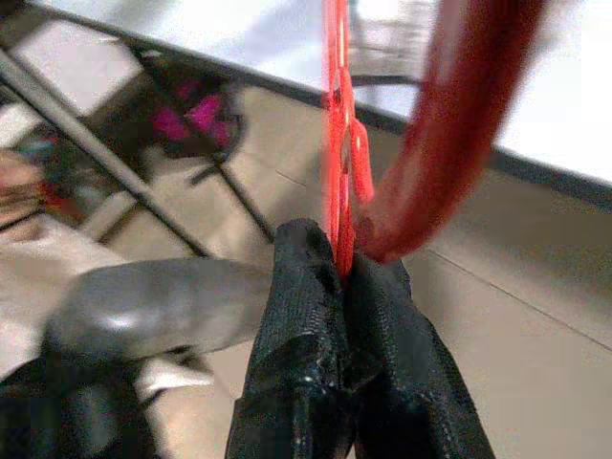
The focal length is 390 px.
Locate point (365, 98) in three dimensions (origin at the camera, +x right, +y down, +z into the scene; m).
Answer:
(0.032, -0.064, 0.195)

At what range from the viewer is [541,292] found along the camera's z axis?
83.1 cm

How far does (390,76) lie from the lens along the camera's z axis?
19.6cm

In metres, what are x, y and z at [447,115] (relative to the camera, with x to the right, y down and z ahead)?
(0.026, -0.020, 0.070)

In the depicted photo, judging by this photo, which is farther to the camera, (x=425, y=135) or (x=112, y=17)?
(x=112, y=17)

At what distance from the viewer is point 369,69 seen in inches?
8.00

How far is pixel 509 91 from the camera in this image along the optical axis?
68 mm

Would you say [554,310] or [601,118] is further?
[554,310]

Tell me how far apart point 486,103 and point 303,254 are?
43mm

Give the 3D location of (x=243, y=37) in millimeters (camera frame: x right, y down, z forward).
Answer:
(-39, -126, 261)

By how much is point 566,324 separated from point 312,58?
83.6cm

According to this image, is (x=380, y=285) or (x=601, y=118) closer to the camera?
(x=380, y=285)

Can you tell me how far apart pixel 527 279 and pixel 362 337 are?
930mm

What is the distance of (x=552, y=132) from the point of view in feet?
0.508

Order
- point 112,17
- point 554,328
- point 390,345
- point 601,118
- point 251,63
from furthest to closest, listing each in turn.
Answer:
point 554,328 > point 112,17 > point 251,63 > point 601,118 > point 390,345

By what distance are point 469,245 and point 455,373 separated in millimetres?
938

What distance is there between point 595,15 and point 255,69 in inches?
6.84

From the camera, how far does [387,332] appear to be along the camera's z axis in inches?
2.50

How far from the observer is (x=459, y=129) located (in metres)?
0.069

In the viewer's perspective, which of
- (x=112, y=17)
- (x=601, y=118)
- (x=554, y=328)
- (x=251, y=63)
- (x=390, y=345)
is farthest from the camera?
(x=554, y=328)

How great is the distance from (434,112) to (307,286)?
3.9 cm

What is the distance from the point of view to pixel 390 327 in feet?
0.211

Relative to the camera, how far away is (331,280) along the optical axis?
0.229ft
